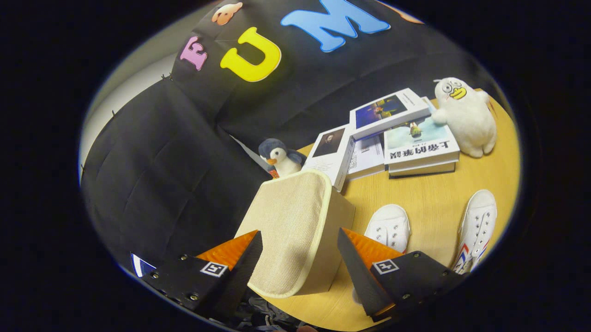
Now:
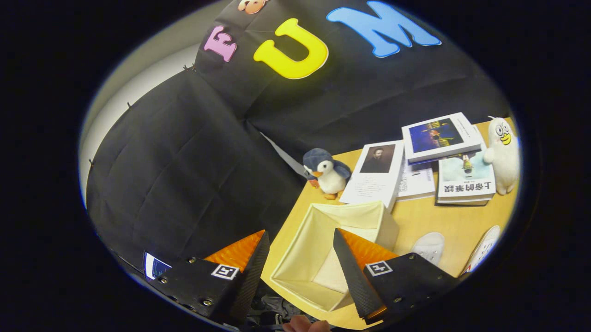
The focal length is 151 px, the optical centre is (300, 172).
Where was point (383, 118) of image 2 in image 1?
[337, 108]
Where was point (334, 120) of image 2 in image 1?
[293, 116]
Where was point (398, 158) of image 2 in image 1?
[346, 138]
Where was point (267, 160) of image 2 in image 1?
[237, 161]
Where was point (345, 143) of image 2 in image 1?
[304, 136]
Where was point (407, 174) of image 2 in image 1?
[357, 152]
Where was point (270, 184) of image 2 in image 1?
[242, 184]
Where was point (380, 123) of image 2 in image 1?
[333, 114]
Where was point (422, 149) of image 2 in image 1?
[364, 124]
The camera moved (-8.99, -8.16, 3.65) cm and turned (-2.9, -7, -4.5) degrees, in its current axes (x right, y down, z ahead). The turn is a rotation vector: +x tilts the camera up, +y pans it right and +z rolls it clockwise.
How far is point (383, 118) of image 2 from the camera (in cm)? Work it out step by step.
Same point in image 1: (337, 108)
Lens distortion: too large to triangulate
Depth: about 55.3 cm
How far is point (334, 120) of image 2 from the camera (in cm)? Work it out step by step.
Same point in image 1: (293, 116)
Lens distortion: too large to triangulate
Depth: about 70.5 cm
